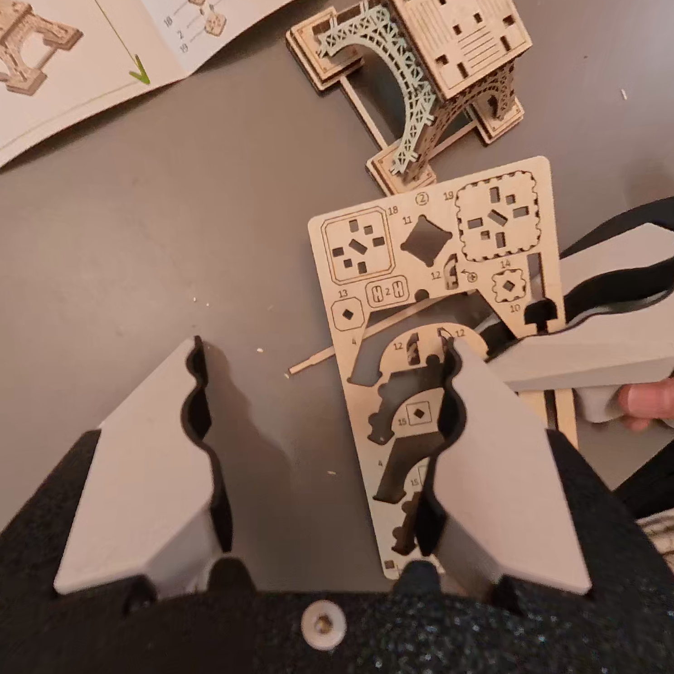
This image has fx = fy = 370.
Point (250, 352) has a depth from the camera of 15.5 cm.
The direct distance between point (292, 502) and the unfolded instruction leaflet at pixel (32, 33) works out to 20.0 cm.
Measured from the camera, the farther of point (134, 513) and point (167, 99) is point (167, 99).
